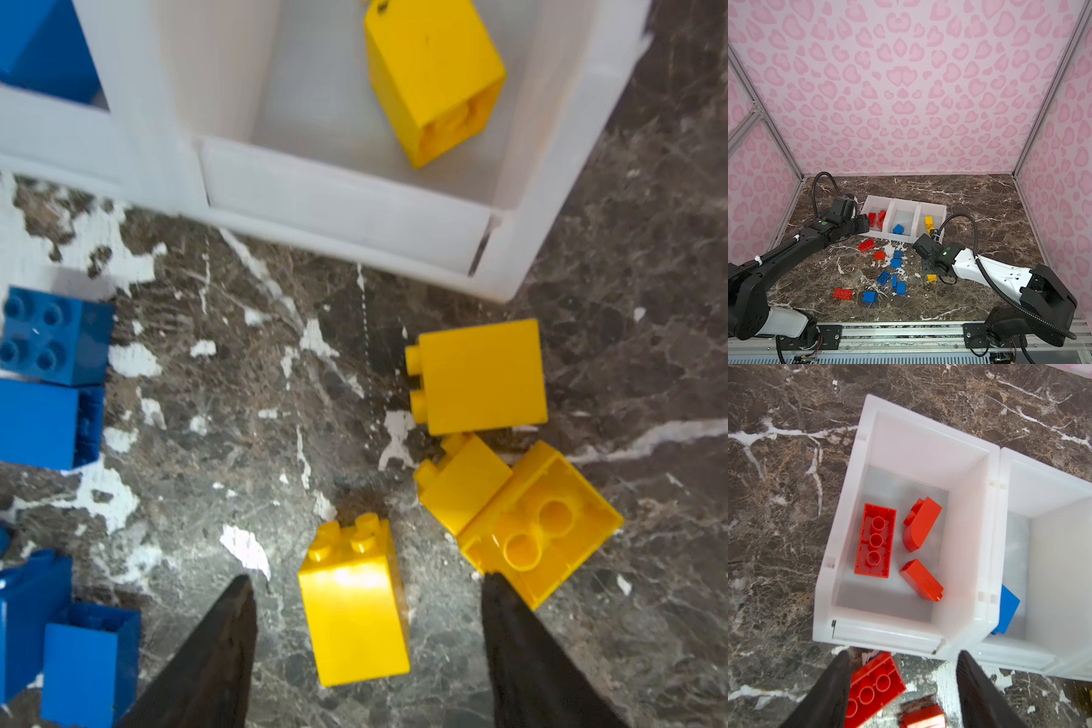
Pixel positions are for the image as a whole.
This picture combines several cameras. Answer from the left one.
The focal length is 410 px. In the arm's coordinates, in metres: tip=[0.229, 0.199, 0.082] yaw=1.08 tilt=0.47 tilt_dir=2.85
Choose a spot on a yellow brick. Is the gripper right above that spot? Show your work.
Yellow brick: at (354, 618)
Spot straight below the gripper: (380, 493)
Gap right in the image ≈ -0.007 m
Gap up in the image ≈ -0.031 m
Image right, in the arm's axes = (cos(yaw), sin(yaw)) = (cos(1.08), sin(1.08)) = (0.471, 0.882)
Image up, in the arm's axes = (-sin(yaw), cos(yaw)) = (-0.882, 0.471)
Move = gap right · image right + gap up · image up = -0.007 · (0.471, 0.882) + (-0.031) · (-0.882, 0.471) = (0.024, -0.021) m
Target = tip + move = (0.229, 0.199) + (0.024, -0.021) = (0.253, 0.178) m
Length of the move = √(0.024² + (-0.021)²) = 0.032 m
Lined up (within 0.02 m)? 0.032 ≥ 0.02, so no
